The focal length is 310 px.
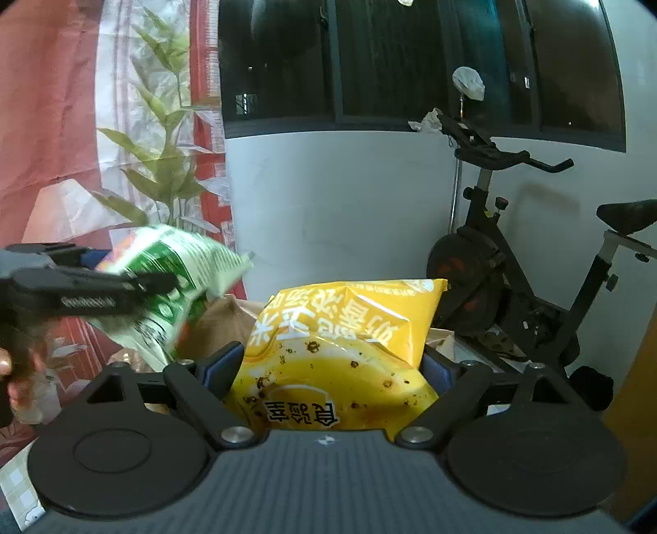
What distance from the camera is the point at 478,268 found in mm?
1129

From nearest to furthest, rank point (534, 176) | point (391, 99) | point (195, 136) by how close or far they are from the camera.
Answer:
point (195, 136)
point (534, 176)
point (391, 99)

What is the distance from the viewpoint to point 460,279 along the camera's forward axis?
4.115ft

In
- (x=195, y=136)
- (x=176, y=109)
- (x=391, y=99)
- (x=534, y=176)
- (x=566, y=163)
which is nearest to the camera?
(x=176, y=109)

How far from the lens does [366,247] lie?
139.1 cm

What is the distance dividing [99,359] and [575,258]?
1.564 m

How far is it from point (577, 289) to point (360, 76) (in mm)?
1362

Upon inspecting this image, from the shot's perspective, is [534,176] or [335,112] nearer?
[534,176]

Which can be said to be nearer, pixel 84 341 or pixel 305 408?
pixel 305 408

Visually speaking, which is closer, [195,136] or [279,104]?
[195,136]

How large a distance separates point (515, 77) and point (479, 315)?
3.994 feet

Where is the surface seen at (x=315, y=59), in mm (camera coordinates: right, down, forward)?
(-60, -1000, 1188)

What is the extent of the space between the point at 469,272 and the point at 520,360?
50.0cm

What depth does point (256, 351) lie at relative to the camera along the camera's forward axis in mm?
111

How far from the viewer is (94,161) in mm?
462

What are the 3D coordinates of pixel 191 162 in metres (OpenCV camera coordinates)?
(-0.349, -0.282, 0.696)

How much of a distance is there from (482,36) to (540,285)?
1.400 meters

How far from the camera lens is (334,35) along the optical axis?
1.117 meters

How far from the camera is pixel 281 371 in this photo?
10.3 centimetres

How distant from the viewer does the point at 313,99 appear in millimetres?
1251

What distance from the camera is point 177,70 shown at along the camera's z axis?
578 mm

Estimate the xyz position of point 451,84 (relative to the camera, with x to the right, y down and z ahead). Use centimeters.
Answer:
(68.3, -103.6, 136.5)

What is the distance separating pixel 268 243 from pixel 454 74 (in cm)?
128.4
